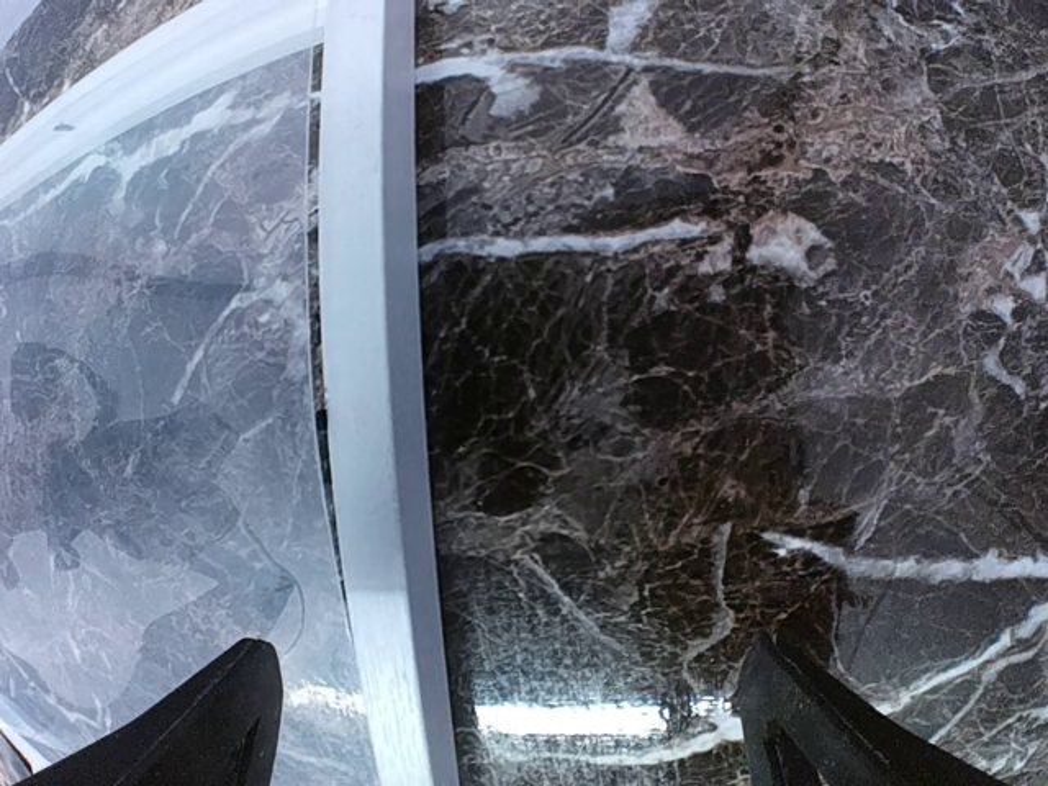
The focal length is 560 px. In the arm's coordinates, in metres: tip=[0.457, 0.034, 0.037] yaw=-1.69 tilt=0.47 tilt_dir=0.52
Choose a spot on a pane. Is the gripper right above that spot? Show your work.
Pane: pixel (166, 539)
Spot straight below the gripper: (541, 626)
Offset right in the image ≈ -0.119 m
Offset up in the image ≈ 0.003 m
Image right, in the arm's axes = (cos(yaw), sin(yaw)) = (cos(-1.69), sin(-1.69)) = (-0.119, -0.993)
Image up, in the arm's axes = (-sin(yaw), cos(yaw)) = (0.993, -0.119)
Move = offset right × image right + offset up × image up = -0.119 × (-0.119, -0.993) + 0.003 × (0.993, -0.119) = (0.017, 0.118) m
Goal = tip + move = (0.457, 0.034) + (0.017, 0.118) = (0.474, 0.152) m
Distance to move = √(0.017² + 0.118²) = 0.119 m
Lined up (within 0.02 m)? 0.119 ≥ 0.02, so no
